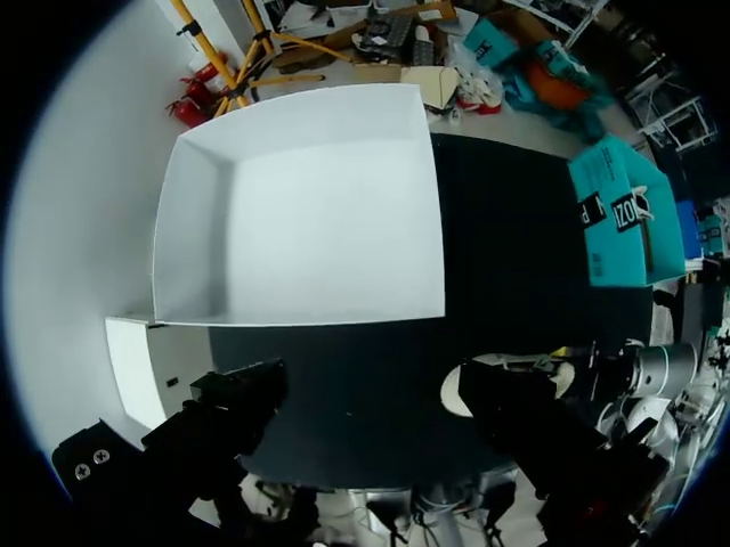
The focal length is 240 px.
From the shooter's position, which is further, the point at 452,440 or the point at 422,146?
the point at 452,440

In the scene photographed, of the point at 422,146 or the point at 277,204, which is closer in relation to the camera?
the point at 422,146

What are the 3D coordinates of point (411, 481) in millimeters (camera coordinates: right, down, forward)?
(79, 404, 353)

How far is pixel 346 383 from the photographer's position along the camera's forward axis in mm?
363

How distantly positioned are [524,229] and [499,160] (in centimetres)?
14.0

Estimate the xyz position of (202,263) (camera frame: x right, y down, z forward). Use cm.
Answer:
(-30.2, -2.9, 35.3)

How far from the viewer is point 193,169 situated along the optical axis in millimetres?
301

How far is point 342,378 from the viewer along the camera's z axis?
1.193ft

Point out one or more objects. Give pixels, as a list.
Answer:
- teal shoebox (617, 222)

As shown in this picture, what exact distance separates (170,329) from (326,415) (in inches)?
31.81

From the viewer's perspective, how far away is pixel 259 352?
36.8cm

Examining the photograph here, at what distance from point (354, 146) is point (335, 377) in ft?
1.282

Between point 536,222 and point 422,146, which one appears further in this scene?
point 536,222

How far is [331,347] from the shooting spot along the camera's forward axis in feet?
1.200

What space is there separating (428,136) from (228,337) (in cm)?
43.7

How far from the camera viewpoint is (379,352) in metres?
0.364

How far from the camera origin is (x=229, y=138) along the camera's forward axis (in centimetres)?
30.0

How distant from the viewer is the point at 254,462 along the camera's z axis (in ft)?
1.187
